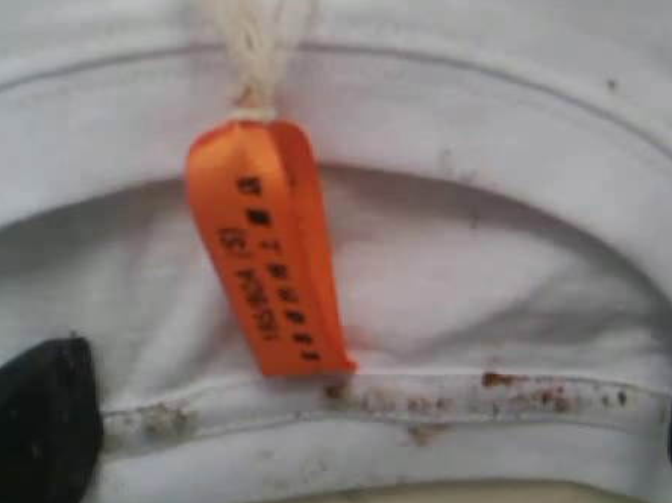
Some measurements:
Operator: Range to the orange tag at column 270, row 246?
Robot: 10.2 cm
Operator: From the camera's point of view, is pixel column 584, row 18 more than 5 cm away? Reply YES or NO.
Robot: YES
Operator: How far does pixel column 50, row 296 lie from the point of view of this shot?
Robot: 12.3 cm
